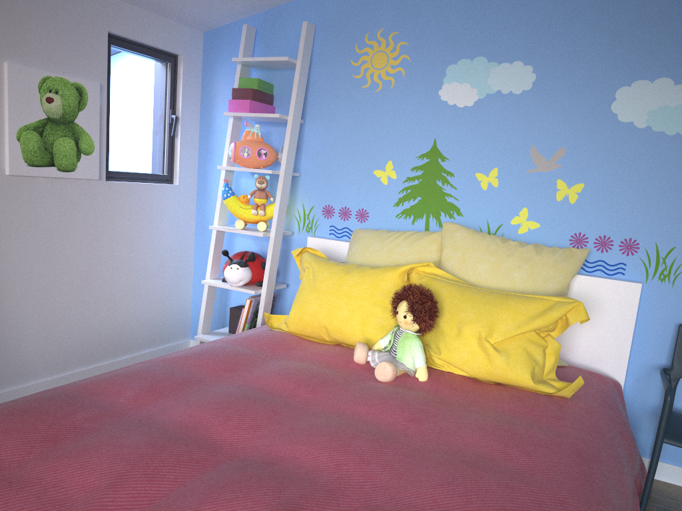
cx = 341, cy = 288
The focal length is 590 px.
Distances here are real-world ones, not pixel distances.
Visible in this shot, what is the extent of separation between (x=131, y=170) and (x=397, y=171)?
1.38 metres

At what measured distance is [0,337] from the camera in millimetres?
2512

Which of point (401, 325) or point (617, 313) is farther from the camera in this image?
point (617, 313)

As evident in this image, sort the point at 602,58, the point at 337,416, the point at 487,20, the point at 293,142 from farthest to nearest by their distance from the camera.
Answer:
the point at 293,142
the point at 487,20
the point at 602,58
the point at 337,416

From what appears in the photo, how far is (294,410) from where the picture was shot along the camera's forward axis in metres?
1.65

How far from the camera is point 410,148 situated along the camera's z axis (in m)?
2.79

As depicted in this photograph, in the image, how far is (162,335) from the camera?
3371mm

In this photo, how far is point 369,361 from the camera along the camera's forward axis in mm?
2062

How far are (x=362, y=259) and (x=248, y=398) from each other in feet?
3.59

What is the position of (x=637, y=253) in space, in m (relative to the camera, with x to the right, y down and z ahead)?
(1.20, -0.14, 2.40)

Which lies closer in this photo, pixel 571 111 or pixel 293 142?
pixel 571 111

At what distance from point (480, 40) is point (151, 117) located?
1.71 m

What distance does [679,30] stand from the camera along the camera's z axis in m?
2.24

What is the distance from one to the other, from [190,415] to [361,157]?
1.76 meters

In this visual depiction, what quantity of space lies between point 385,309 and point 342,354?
244 millimetres

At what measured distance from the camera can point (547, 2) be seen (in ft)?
8.01

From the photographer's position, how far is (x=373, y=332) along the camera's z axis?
2.22 meters

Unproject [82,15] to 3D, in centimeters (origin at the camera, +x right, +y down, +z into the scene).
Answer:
(-114, -121, 261)

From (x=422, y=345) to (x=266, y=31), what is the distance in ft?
6.54

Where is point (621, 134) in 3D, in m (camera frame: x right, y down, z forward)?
(1.13, -0.62, 2.37)

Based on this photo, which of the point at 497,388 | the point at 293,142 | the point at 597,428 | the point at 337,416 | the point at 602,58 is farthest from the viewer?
the point at 293,142

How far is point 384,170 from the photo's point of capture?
287cm

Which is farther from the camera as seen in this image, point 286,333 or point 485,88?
point 485,88
